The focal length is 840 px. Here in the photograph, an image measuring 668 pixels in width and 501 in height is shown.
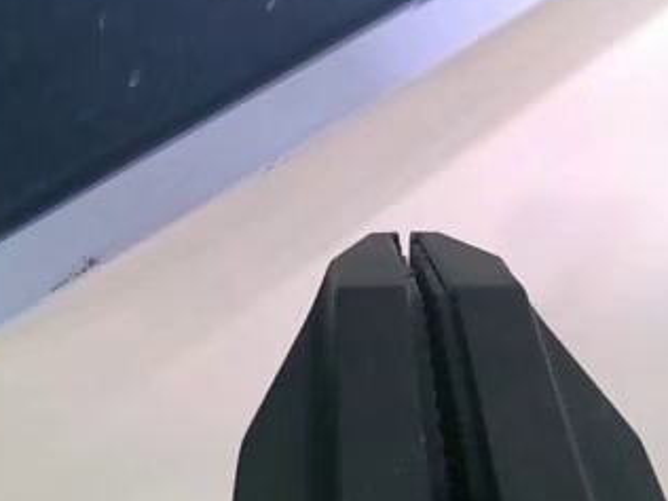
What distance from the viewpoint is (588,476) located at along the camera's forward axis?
0.214 feet

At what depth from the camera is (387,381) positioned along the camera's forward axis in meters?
0.068

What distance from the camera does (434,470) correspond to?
0.064 metres

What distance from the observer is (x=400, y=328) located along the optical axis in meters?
0.073

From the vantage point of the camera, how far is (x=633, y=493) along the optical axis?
0.065m

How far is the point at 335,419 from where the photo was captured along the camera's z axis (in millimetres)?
64
